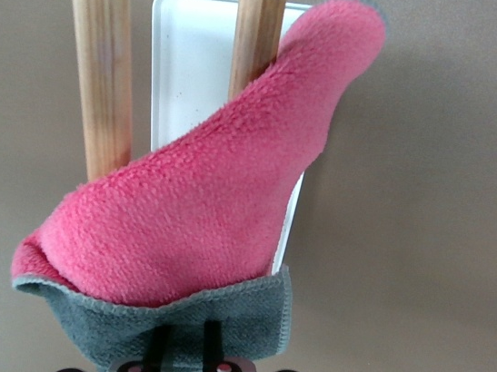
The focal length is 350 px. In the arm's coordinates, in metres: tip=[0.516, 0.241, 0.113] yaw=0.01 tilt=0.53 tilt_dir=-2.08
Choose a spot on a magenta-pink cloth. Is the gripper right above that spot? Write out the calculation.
Magenta-pink cloth: pixel (183, 222)
Where the gripper would land: (187, 341)
Gap right in the image ~ 0.006 m
Gap up in the image ~ 0.074 m
Image right, in the arm's axes = (cos(yaw), sin(yaw)) = (cos(0.01), sin(0.01)) = (1.000, 0.010)
Image up, in the arm's axes = (-sin(yaw), cos(yaw)) = (-0.010, 1.000)
Move = gap right * image right + gap up * image up = 0.006 * (1.000, 0.010) + 0.074 * (-0.010, 1.000) = (0.005, 0.074) m
Goal = tip + move = (0.516, 0.241) + (0.005, 0.074) = (0.521, 0.315) m
Distance to move = sqrt(0.005**2 + 0.074**2) = 0.074 m
Lined up (within 0.02 m)? 0.074 >= 0.02, so no
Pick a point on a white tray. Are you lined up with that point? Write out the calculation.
White tray: pixel (193, 24)
Where the gripper would land: (187, 341)
Gap right in the image ~ -0.031 m
Gap up in the image ~ 0.125 m
Image right, in the arm's axes = (cos(yaw), sin(yaw)) = (cos(0.01), sin(0.01)) = (1.000, 0.010)
Image up, in the arm's axes = (-sin(yaw), cos(yaw)) = (-0.010, 1.000)
Move = gap right * image right + gap up * image up = -0.031 * (1.000, 0.010) + 0.125 * (-0.010, 1.000) = (-0.032, 0.125) m
Goal = tip + move = (0.516, 0.241) + (-0.032, 0.125) = (0.484, 0.366) m
Distance to move = sqrt((-0.032)**2 + 0.125**2) = 0.129 m
Lined up (within 0.02 m)? 0.129 >= 0.02, so no
